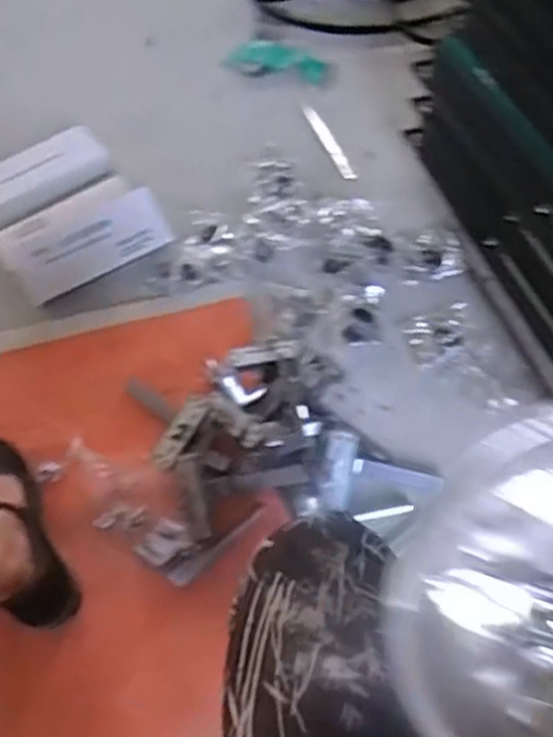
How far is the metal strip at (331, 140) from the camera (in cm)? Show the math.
Edges: (305, 106), (353, 181)
Real span ≈ 15.3 cm
Span in the image = sqrt((353 - 305)^2 + (181 - 106)^2) = 89 px
Focal length ≈ 770 px
Depth = focal length * real span / span in the image = 770 * 15.3 / 89 = 132.4 cm
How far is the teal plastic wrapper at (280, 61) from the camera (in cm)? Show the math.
Edges: (224, 59), (329, 73)
Real span ≈ 19.9 cm
Span in the image = sqrt((329 - 224)^2 + (73 - 59)^2) = 106 px
Depth = focal length * real span / span in the image = 770 * 19.9 / 106 = 144.6 cm
